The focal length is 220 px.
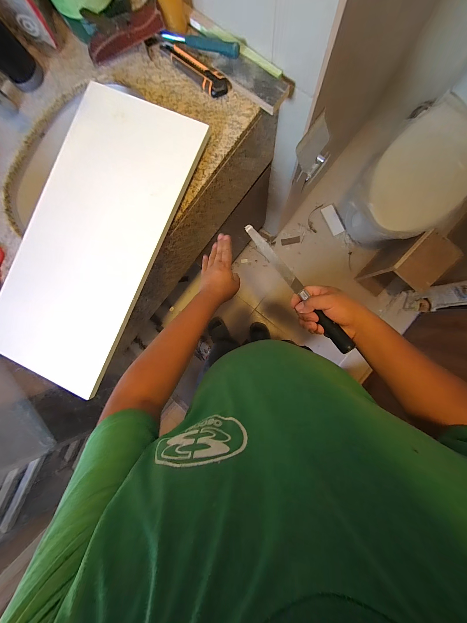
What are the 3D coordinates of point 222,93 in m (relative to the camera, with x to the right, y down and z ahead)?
(-0.025, -0.504, 0.499)

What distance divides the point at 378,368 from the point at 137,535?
362 mm

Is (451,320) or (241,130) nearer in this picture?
(241,130)

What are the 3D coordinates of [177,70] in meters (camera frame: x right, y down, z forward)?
(-0.134, -0.571, 0.511)

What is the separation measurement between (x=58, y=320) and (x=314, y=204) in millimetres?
1404

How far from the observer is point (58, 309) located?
0.638 m

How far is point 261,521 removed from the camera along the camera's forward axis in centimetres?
14.9

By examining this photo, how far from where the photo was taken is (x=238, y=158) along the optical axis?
0.555 m

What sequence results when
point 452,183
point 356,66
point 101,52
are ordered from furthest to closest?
1. point 356,66
2. point 452,183
3. point 101,52

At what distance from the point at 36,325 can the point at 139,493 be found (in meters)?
0.654

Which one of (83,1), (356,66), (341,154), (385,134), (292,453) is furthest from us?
(341,154)

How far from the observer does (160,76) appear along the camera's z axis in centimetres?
51.9

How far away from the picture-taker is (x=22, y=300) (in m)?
0.559

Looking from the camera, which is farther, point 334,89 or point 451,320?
point 334,89

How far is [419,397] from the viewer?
30.5 cm

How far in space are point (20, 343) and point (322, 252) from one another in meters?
1.457

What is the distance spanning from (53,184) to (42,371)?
20.66 inches

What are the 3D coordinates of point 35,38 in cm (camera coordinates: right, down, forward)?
(-46.2, -63.5, 50.3)

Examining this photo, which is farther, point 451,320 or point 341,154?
point 341,154

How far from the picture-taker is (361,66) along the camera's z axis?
105.1cm

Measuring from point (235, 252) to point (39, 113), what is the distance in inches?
38.41

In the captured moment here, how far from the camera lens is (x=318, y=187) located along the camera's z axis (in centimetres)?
130.3

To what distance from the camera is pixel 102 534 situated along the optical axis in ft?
0.526
